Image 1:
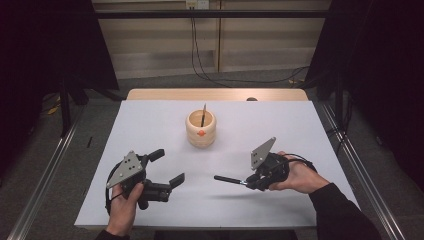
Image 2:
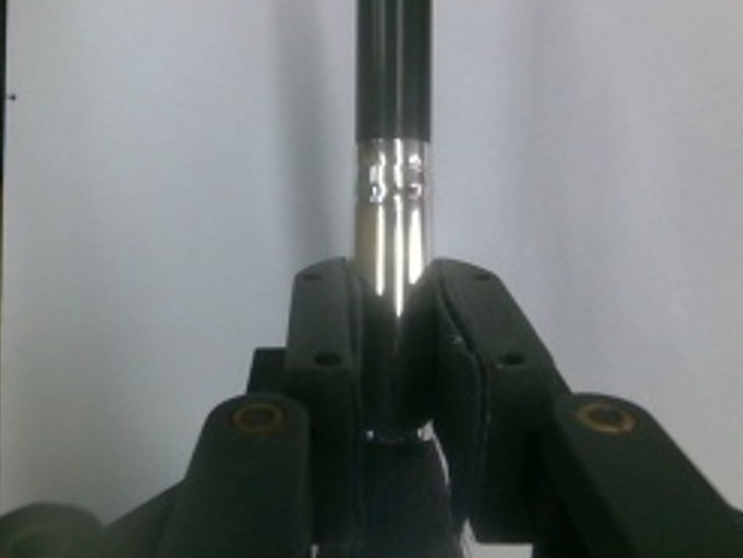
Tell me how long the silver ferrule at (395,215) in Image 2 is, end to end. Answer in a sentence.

Judging from the image, the silver ferrule at (395,215) in Image 2 is about 2.1 cm long.

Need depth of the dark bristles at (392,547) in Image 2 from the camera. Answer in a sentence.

The estimated depth of the dark bristles at (392,547) in Image 2 from the camera is 8.0 cm.

